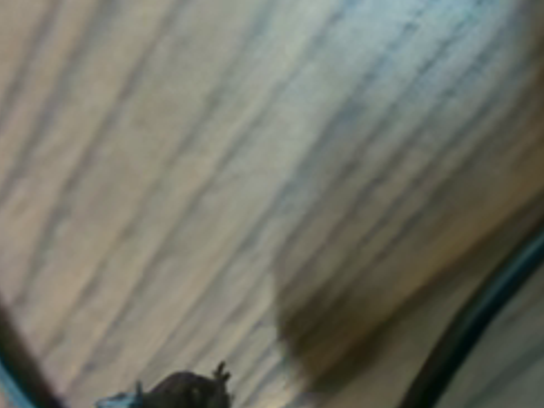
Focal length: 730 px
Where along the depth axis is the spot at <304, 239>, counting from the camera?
The camera sees the spot at <304, 239> at a depth of 11.7 cm.

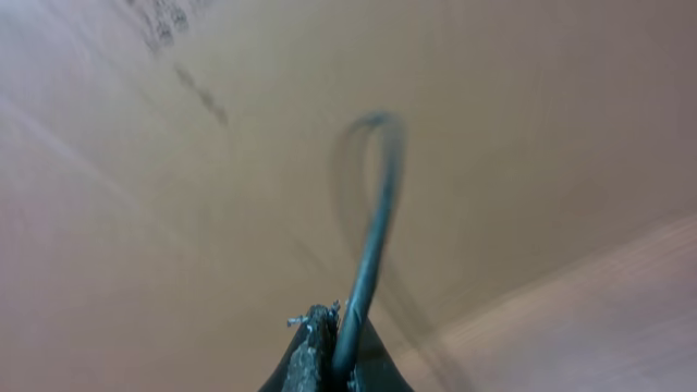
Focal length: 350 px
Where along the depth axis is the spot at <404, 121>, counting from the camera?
The camera sees the spot at <404, 121> at a depth of 44.2 cm.

